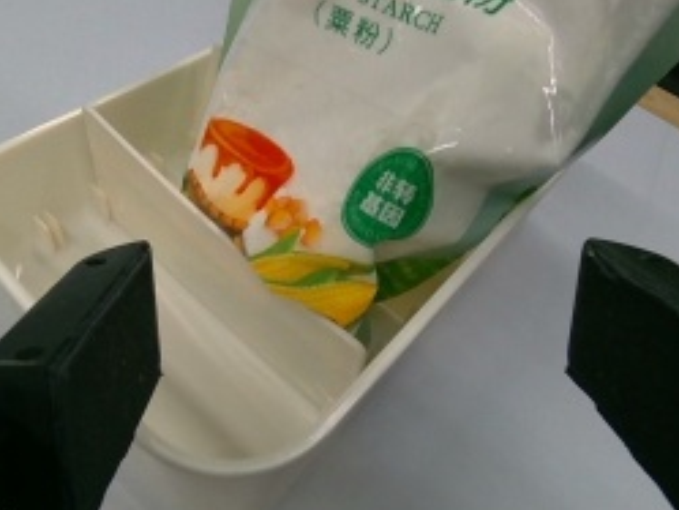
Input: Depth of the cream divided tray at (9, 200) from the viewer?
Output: About 19.7 centimetres from the camera.
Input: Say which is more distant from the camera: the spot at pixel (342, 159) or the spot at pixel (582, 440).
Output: The spot at pixel (582, 440) is farther.
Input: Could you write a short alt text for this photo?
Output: A bag of starch rests in a cream divided container, seen between two black gripper fingers.
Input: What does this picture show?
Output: A white and green packet printed with corn and a pudding-like dessert sits in an off-white compartmented bin on a pale surface, with two dark gripper fingers in the foreground.
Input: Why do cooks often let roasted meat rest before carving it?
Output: Resting lets the juices settle back into the meat, so less runs out when it is cut.
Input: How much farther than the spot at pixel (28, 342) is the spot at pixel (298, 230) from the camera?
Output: It's 8.4 centimetres deeper.
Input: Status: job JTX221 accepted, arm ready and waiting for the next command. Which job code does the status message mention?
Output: The status message mentions job JTX221.
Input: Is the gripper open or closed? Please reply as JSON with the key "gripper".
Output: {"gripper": "open"}
